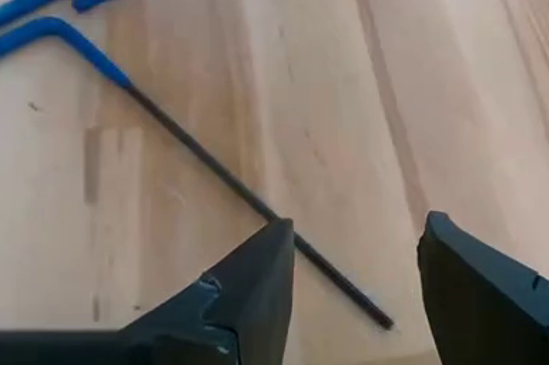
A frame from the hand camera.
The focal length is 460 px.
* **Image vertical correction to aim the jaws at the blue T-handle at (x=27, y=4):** up
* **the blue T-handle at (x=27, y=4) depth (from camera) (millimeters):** 165
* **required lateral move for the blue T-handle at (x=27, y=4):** left
